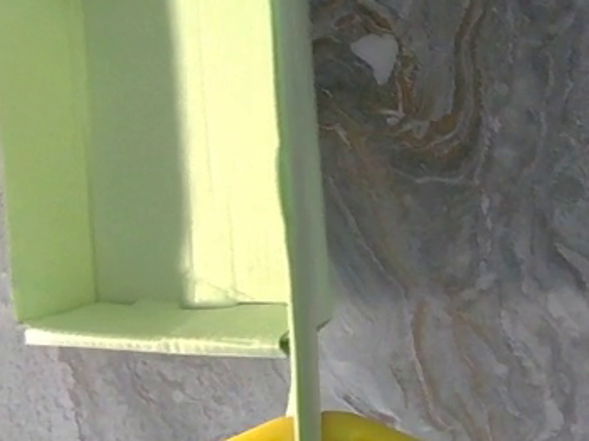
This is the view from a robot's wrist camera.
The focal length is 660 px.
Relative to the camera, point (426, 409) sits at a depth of 10.6 inches.
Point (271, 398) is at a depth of 10.7 inches.
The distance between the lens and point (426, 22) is 10.9 inches.
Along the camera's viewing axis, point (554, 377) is 10.5 inches out.
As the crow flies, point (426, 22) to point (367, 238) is 3.8 inches.
